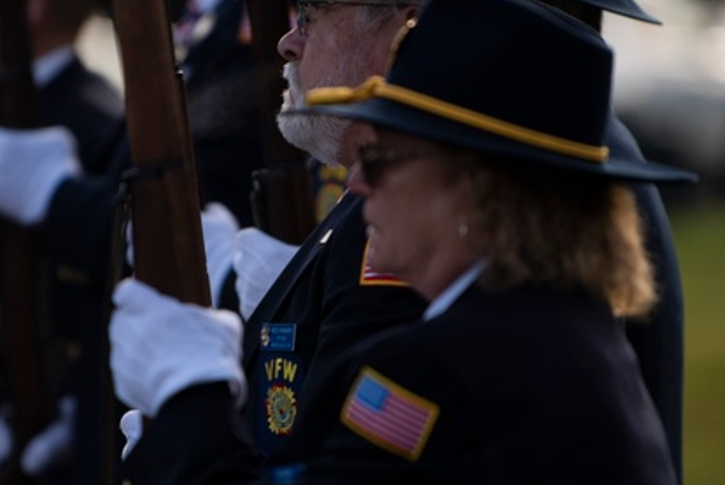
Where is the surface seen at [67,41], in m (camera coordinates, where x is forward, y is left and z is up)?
(10.75, 0.64, 0.43)

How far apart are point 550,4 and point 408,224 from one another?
2.12 meters

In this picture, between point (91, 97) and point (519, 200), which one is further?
point (91, 97)

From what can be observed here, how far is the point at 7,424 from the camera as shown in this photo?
984 centimetres

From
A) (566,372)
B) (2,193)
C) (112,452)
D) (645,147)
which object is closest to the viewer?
(566,372)

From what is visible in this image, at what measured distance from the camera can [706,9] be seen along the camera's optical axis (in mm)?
61019

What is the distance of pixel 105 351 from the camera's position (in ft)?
26.4

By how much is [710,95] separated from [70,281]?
34.3 meters

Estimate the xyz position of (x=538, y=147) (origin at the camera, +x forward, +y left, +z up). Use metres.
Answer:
(5.62, -0.20, 0.11)

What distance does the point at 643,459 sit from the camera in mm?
5665

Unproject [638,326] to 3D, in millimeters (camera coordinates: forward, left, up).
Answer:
(7365, -407, -124)

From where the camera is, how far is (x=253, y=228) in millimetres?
8053

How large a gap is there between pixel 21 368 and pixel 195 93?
0.68 m

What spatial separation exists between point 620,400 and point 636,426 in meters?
0.05

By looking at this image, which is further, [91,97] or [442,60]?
[91,97]

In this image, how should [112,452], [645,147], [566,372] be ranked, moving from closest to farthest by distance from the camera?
[566,372] → [112,452] → [645,147]

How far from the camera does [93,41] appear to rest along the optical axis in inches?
1495

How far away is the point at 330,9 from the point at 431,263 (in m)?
1.13

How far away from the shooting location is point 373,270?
20.6 ft

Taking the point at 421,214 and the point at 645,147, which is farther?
the point at 645,147

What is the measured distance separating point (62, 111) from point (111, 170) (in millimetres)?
599

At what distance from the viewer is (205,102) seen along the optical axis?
9.57 meters

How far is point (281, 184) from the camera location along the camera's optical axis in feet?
26.4
